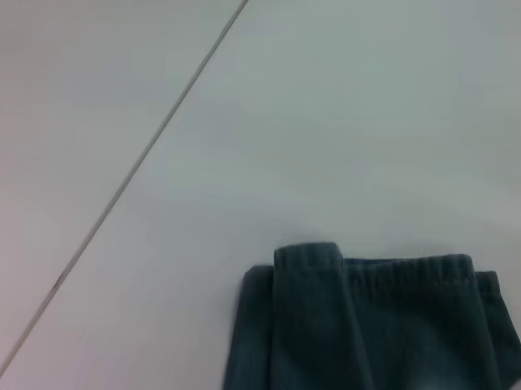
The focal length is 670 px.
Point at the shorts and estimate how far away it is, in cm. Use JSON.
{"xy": [377, 325], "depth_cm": 47.9}
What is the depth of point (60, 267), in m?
0.527
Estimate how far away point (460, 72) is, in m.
0.627
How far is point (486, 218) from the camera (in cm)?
53.0
